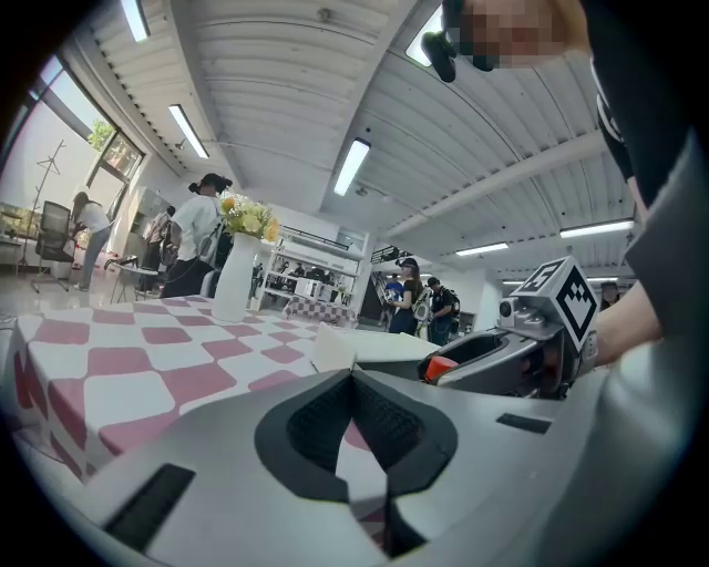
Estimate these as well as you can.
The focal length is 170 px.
Prompt: What's the z-distance of the point at 386,135 from the camera?
A. 5.5 feet
B. 3.9 feet
Response: A

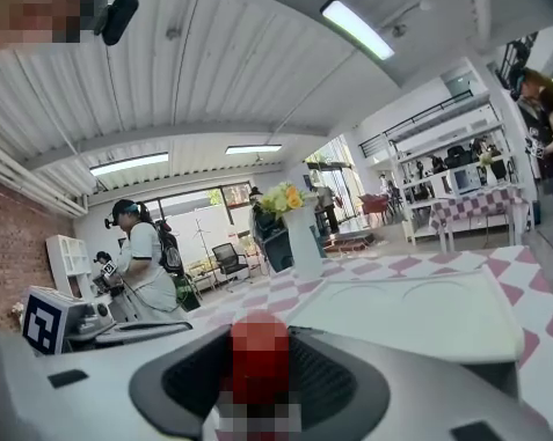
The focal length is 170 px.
Prompt: What's the z-distance of the point at 414,173 from the camera?
A. 2.6 feet
B. 10.8 feet
C. 5.3 feet
Response: B

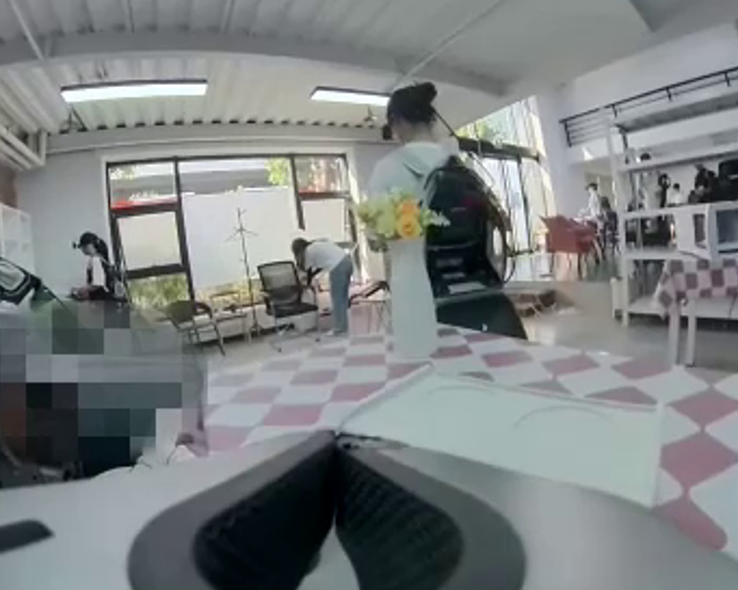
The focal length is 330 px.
Prompt: What's the z-distance of the point at 550,14 from the camera?
A. 13.9 feet
B. 7.1 feet
Response: B

